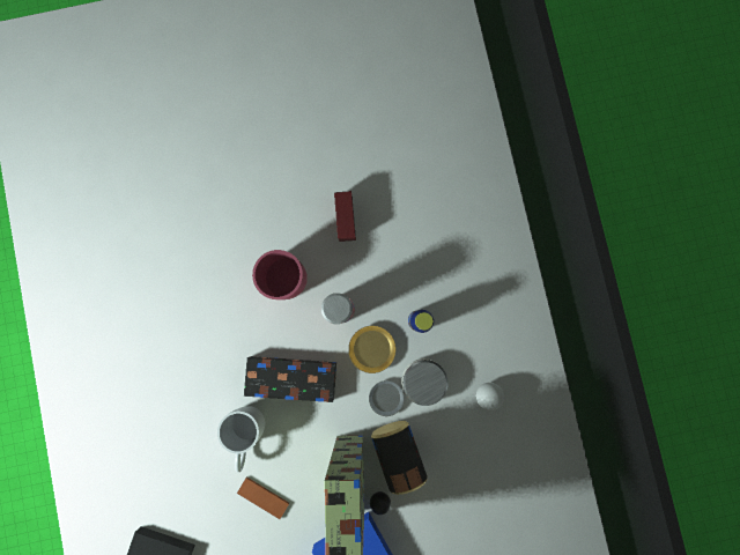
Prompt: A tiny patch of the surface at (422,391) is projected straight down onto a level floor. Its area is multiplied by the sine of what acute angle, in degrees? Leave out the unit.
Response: 90

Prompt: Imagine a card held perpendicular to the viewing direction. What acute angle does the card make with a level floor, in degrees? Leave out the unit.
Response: 4

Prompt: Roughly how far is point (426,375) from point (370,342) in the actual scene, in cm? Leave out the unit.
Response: 12

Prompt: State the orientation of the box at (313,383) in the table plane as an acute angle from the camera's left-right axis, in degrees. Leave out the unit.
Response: 4

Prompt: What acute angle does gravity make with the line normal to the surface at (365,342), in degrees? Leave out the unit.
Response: 0

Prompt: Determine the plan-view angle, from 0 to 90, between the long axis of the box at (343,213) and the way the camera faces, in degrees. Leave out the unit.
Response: 4

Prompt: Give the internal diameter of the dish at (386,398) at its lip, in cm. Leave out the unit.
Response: 6

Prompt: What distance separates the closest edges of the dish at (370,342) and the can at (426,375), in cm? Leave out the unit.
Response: 3

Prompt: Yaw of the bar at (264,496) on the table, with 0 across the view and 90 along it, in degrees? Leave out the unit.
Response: 30

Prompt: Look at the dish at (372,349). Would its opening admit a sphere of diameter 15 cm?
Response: no

